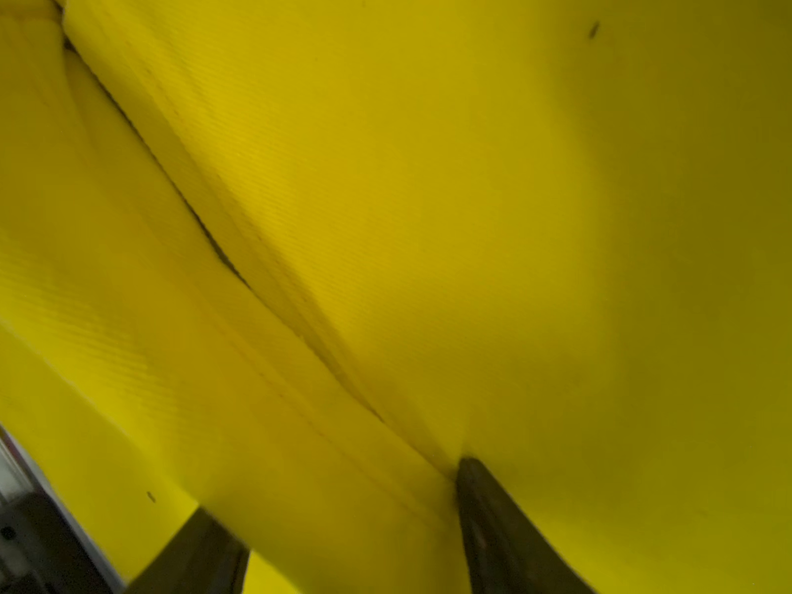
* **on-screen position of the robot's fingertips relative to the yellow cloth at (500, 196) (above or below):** below
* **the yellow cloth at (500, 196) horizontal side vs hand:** right
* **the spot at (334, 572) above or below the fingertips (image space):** below
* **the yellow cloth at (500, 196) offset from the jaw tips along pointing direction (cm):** 1.7
